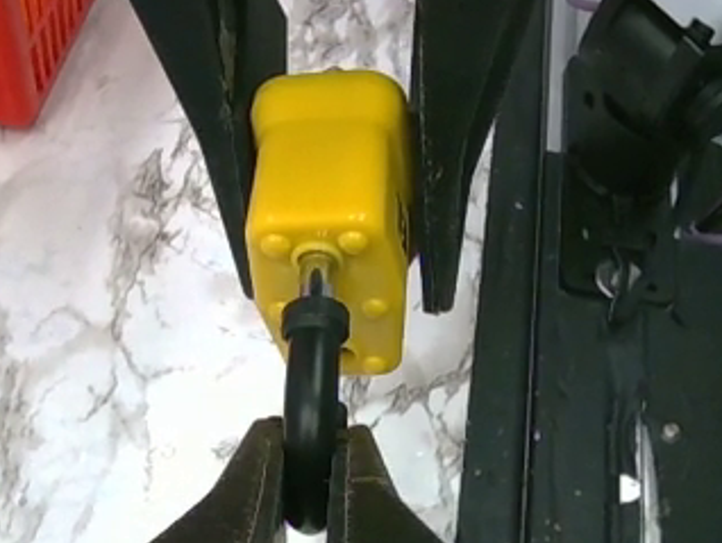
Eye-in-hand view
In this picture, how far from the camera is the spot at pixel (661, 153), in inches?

I'd estimate 20.7 in.

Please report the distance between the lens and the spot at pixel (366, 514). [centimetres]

10.0 cm or so.

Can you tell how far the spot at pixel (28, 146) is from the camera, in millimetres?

Maybe 545 mm.

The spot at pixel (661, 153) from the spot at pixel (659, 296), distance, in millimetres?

About 85 mm.

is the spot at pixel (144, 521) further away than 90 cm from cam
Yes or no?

no

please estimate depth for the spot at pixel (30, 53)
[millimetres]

Looks like 509 mm.

